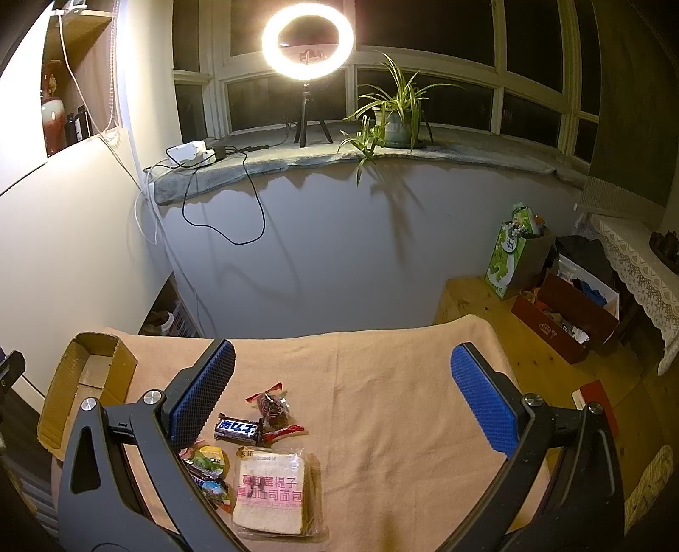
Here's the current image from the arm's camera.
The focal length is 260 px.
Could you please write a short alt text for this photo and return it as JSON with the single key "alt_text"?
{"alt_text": "A two-jawed gripper over a cloth-covered table with packaged snacks, in a room with a windowsill behind."}
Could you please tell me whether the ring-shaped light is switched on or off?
The ring-shaped light is switched on.
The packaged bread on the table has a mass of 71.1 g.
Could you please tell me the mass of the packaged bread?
71.1 g
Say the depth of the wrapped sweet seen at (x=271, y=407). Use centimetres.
27.9 cm
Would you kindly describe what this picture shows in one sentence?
A gripper with blue pads reaches over a table holding several packaged foods and a cardboard box, with a plant and a lamp on the windowsill beyond.
